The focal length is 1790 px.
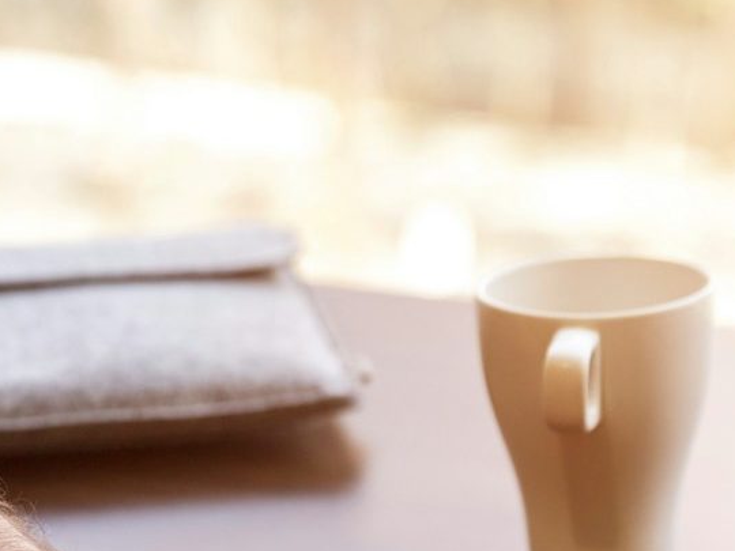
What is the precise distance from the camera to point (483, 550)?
37.4 inches

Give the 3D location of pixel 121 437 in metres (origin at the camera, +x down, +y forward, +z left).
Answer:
(0.10, 1.08, 0.15)

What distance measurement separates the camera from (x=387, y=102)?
15.3 feet

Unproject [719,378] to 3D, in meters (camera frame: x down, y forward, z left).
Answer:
(0.07, 1.16, -0.23)

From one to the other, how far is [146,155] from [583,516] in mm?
4031

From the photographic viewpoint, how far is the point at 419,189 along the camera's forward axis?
460 cm

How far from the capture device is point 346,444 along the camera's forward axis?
110 centimetres

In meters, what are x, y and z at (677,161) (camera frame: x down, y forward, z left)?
(-0.29, 4.44, -0.77)

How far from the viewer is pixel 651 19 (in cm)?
437

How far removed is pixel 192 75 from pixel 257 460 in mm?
3771

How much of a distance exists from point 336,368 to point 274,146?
366cm

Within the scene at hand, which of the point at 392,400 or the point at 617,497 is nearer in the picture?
the point at 617,497

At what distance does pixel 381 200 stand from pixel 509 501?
3.63 metres

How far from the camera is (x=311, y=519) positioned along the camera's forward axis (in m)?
1.00

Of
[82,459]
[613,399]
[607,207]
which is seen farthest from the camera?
[607,207]

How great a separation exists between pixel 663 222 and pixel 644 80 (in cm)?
36

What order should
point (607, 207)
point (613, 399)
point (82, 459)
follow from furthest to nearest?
point (607, 207)
point (82, 459)
point (613, 399)

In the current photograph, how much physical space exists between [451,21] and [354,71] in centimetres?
28

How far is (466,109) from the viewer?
462 centimetres

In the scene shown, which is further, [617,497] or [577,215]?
[577,215]

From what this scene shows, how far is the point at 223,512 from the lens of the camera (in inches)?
40.1

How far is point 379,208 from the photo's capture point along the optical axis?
4620 millimetres

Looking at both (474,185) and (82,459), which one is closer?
(82,459)
